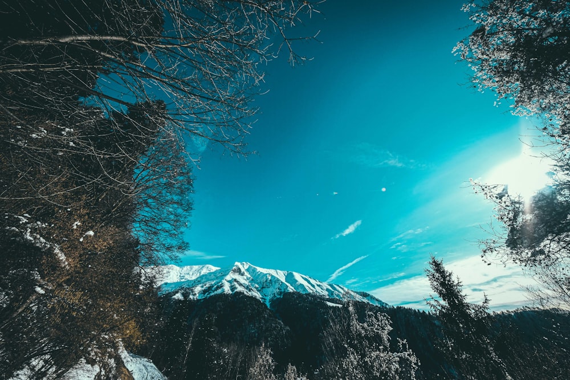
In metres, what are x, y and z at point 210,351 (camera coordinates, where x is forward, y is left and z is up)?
(32.22, 11.80, -25.40)

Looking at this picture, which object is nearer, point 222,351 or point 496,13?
point 496,13

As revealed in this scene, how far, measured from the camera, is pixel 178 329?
33031mm

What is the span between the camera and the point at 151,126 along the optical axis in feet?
27.1

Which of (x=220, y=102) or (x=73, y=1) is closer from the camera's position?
(x=220, y=102)

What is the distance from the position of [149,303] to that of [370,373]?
12221mm

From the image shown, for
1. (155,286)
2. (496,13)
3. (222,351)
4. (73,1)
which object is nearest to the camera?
(73,1)

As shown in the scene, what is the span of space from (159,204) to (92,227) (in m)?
2.66

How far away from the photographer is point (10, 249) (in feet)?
15.3

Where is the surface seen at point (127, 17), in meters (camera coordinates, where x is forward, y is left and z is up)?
(2.26, 1.74, 1.90)

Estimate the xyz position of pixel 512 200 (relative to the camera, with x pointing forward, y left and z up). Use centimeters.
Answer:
(593, -660, -31)

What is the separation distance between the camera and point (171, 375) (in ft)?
95.1

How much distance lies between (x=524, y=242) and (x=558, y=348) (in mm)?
10844

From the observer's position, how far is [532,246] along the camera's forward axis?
5.52m

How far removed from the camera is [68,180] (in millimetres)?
5645

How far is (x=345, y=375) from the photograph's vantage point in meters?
14.5

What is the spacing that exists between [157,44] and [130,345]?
10095 millimetres

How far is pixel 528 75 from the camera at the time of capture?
4.95 meters

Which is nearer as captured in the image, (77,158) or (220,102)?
(220,102)

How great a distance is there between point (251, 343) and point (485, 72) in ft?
295

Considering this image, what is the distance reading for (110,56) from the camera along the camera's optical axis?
75.2 inches

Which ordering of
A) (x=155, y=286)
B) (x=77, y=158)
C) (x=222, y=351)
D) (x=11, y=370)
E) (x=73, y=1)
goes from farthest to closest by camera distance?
1. (x=222, y=351)
2. (x=155, y=286)
3. (x=77, y=158)
4. (x=11, y=370)
5. (x=73, y=1)

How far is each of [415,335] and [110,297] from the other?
95287 mm
